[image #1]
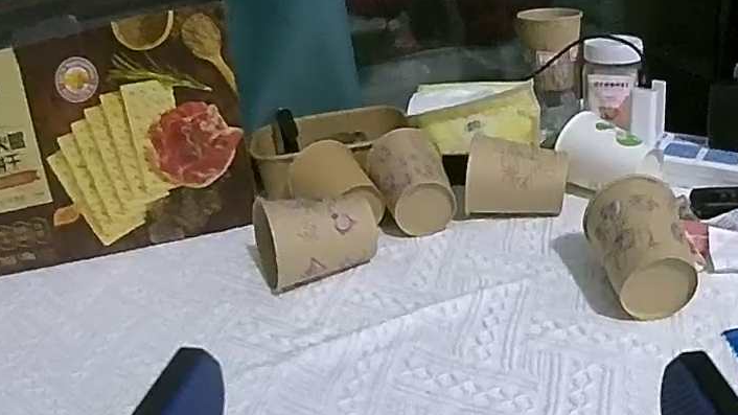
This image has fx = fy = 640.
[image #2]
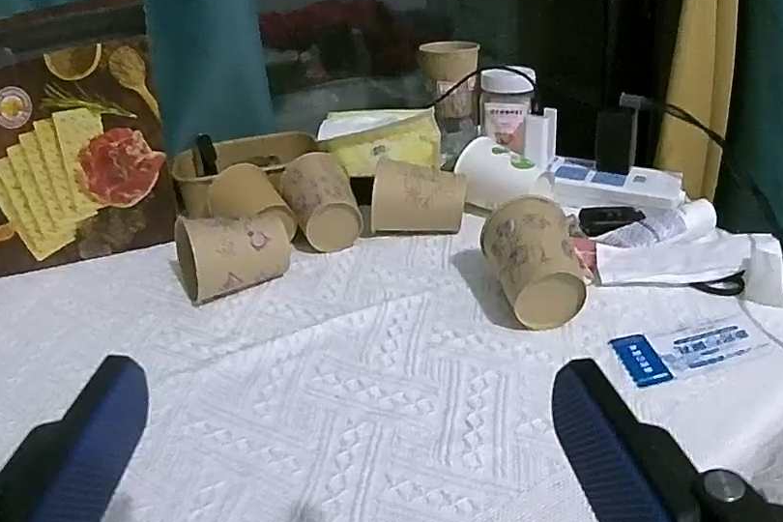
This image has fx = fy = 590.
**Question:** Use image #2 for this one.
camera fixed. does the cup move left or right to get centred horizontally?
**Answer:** Left.

